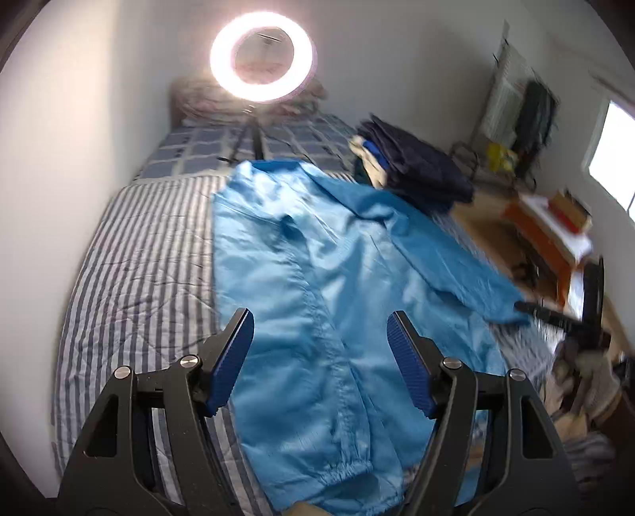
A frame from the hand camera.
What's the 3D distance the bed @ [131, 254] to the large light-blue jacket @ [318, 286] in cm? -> about 35.6 cm
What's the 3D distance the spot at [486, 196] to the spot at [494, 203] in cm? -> about 12.1 cm
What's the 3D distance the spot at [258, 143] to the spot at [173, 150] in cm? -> about 39.6 cm
